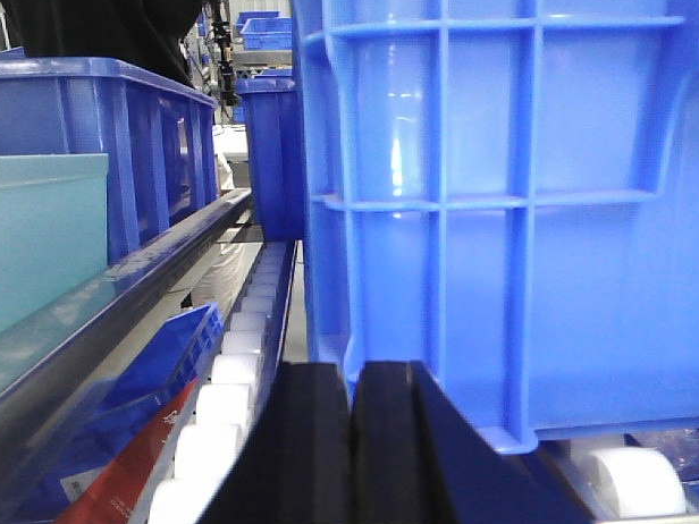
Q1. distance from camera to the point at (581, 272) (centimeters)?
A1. 21.2 cm

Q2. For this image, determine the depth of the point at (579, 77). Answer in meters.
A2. 0.192 m

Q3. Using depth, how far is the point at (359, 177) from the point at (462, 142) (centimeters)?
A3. 3.8 cm

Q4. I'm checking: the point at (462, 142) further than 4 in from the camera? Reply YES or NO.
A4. YES

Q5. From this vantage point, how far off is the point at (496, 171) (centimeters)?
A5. 19.8 cm

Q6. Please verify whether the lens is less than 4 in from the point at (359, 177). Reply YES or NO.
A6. NO

